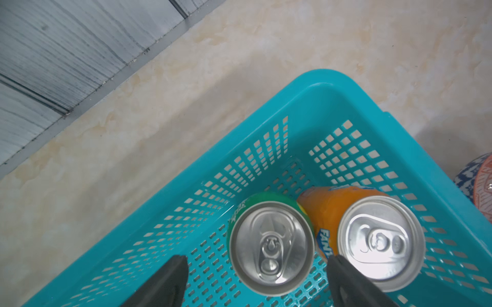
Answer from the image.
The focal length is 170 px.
- Could you work out how far sideways the hand has to go to line up with the green can near (x=272, y=247) (cm)?
- 1.2 cm to the right
- How far is the fingertip position from the orange can near (x=381, y=242) (cm)?
- ~7.8 cm
- From the tips of the fingers, how far forward along the approach axis is the green can near (x=272, y=247) (cm)?
- ~1.0 cm
